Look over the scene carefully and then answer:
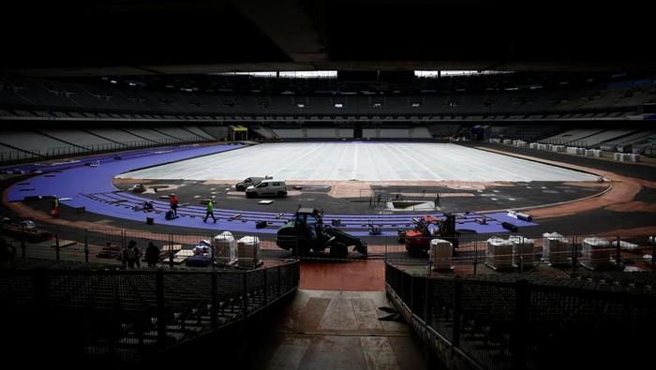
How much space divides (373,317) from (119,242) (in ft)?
44.1

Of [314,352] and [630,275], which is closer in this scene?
[314,352]

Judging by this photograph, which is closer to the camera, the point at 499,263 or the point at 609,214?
the point at 499,263

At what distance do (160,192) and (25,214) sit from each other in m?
8.75

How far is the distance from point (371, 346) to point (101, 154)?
60.7 meters

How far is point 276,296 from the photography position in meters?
9.78

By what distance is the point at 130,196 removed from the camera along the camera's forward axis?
2839 cm

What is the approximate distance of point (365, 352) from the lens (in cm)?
748

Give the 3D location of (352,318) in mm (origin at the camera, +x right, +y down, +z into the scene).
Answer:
(611, 3275, 9680)

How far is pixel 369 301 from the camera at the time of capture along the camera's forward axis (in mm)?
11461

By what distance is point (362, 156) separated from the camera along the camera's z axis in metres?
56.9

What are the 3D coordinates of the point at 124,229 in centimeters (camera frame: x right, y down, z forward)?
(-1045, 226, 2017)

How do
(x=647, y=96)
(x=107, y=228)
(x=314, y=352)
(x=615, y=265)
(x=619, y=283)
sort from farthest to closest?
(x=647, y=96)
(x=107, y=228)
(x=615, y=265)
(x=619, y=283)
(x=314, y=352)

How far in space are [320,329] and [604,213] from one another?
70.3 ft

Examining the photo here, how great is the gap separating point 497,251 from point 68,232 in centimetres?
1932

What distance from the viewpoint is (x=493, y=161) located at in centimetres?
4959

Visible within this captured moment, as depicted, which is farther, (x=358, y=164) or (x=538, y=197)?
(x=358, y=164)

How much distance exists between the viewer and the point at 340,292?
12445mm

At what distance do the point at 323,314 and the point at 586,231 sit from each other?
621 inches

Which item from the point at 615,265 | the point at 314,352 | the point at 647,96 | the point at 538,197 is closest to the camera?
the point at 314,352

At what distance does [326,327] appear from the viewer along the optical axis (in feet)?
29.3

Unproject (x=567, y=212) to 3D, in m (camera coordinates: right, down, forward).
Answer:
(14.08, 1.60, 23.12)

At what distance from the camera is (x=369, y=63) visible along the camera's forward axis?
677 centimetres
